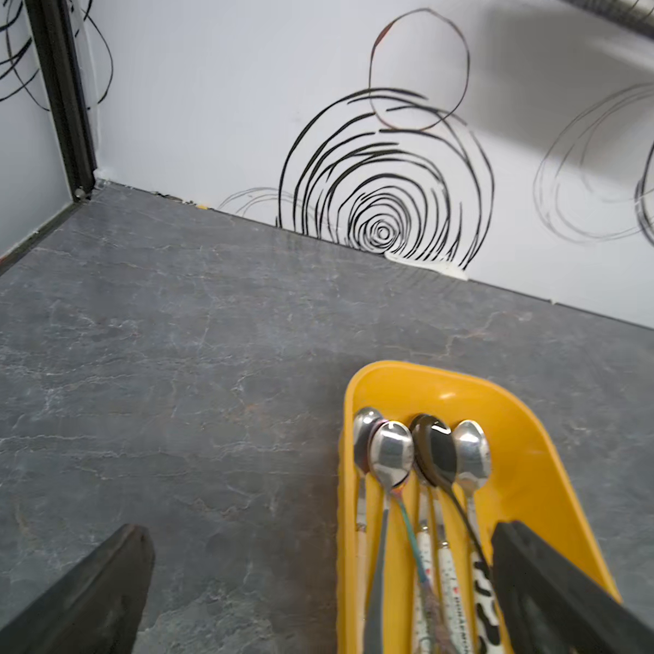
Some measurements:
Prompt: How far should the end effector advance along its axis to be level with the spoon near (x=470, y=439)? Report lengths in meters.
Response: 0.179 meters

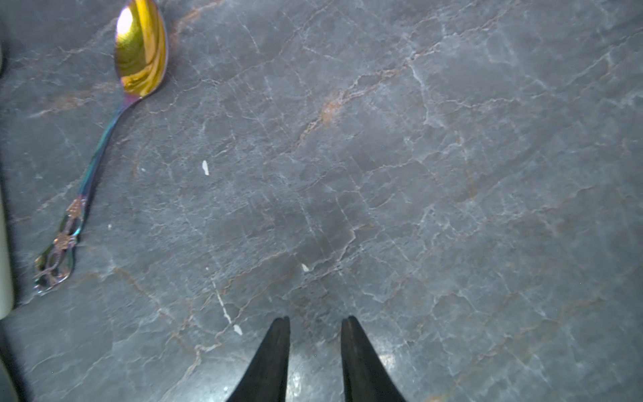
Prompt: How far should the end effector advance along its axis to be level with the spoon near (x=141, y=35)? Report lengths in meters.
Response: 0.093 meters

